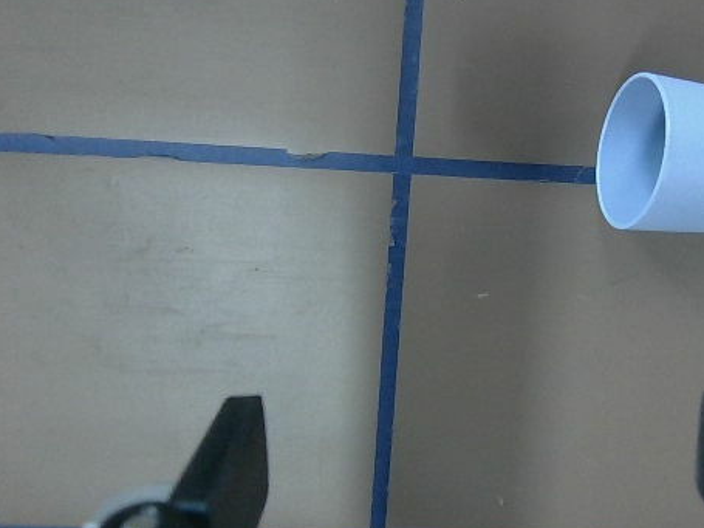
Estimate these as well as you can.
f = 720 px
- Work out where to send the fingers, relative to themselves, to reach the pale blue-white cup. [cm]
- 10.6 cm to the right, 3.8 cm up, 18.2 cm forward
